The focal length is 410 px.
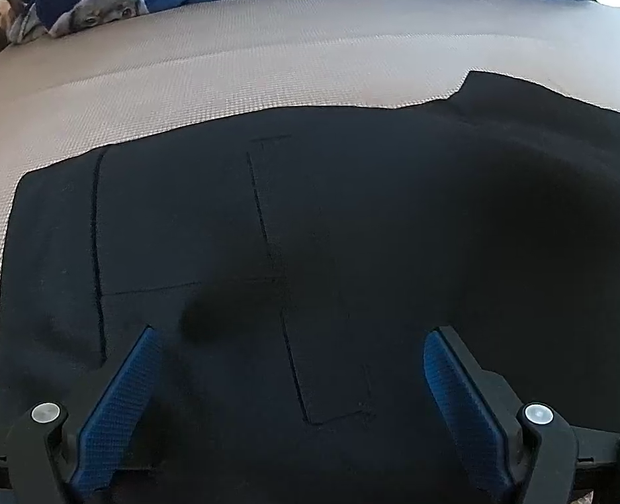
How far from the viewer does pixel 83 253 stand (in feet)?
0.46

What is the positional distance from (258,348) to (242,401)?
1.9cm

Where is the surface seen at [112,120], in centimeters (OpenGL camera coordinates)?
(-14.2, 9.3, -26.0)

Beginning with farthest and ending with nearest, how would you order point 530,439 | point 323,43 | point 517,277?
point 323,43, point 517,277, point 530,439

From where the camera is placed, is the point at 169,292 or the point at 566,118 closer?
the point at 169,292

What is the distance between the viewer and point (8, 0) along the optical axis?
40.4 centimetres

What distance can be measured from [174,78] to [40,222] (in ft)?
0.64

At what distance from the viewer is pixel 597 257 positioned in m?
0.14

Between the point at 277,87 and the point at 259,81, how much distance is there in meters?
0.02

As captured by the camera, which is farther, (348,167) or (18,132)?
(18,132)

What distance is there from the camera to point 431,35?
34.3 centimetres

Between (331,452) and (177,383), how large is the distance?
5.4 centimetres

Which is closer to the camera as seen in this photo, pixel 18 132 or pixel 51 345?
pixel 51 345

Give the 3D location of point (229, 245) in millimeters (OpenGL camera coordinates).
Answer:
(-29, 2, -147)

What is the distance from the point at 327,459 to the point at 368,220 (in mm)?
87

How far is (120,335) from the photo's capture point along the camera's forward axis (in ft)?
0.42

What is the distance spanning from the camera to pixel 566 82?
0.30m

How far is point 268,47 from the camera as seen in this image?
325 millimetres

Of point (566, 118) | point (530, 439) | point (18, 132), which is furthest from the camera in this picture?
point (18, 132)

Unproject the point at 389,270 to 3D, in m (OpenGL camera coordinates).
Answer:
(0.029, -0.007, -0.147)

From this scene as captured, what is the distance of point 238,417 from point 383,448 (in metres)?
0.05

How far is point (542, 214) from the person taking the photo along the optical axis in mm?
157

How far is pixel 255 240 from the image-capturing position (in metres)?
0.15
